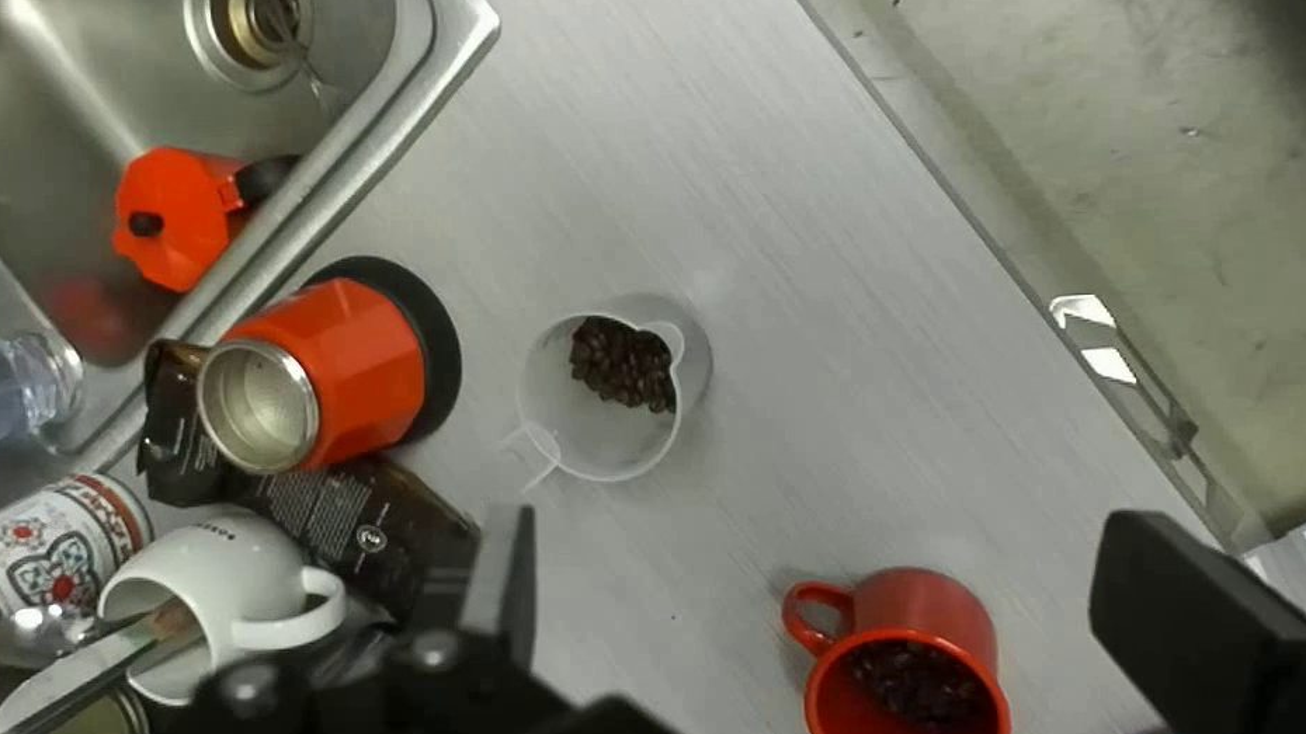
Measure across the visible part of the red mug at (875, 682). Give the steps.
Physical size ≈ 9.3 cm
Edge pixels: (806, 693), (996, 663)
Size in pixels = √((996 − 806)² + (693 − 663)²) = 192 px
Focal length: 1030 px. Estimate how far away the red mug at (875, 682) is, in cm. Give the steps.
Depth = focal length × physical size / size in pixels = 1030 × 9.3 / 192 = 49.9 cm
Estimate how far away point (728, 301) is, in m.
0.554
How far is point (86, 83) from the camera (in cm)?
82.2
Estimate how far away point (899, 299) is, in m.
0.520
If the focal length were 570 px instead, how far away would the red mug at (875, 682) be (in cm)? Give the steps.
Depth = focal length × physical size / size in pixels = 570 × 9.3 / 192 = 27.6 cm
